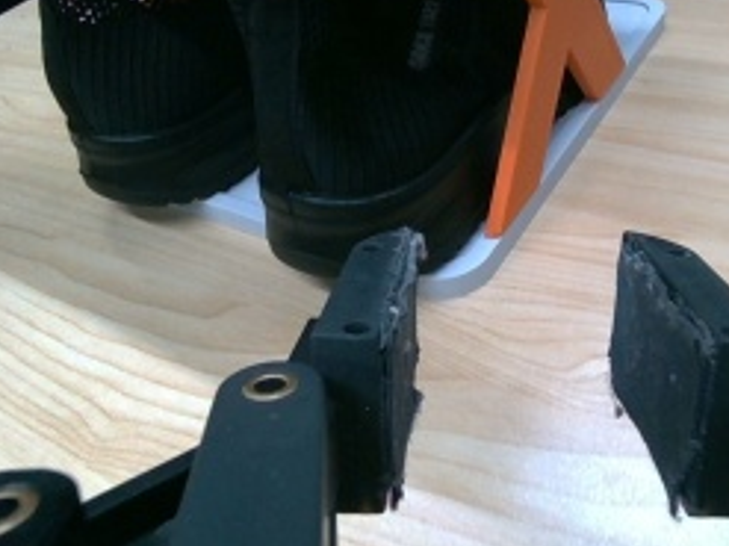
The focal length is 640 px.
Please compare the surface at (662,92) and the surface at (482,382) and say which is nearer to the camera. Between the surface at (662,92) and the surface at (482,382), the one that comes first in depth is the surface at (482,382).
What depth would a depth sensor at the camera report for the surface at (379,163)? Along the camera's viewing axis, the surface at (379,163) is 23.0 cm out.
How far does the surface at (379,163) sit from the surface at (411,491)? Taking depth into account, the surface at (411,491) and the surface at (379,163) are 11.2 cm apart.
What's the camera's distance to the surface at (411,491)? From the lens, the surface at (411,491) is about 21.0 cm away.
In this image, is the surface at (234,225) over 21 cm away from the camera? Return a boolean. true
